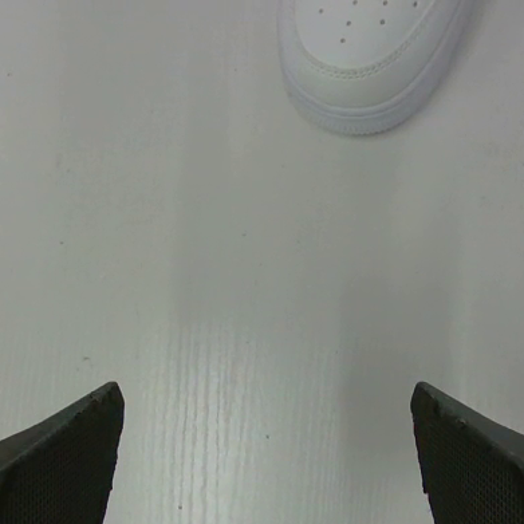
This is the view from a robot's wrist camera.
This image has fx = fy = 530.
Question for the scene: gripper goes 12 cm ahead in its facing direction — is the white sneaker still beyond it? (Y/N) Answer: Y
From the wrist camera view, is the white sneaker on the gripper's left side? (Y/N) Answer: N
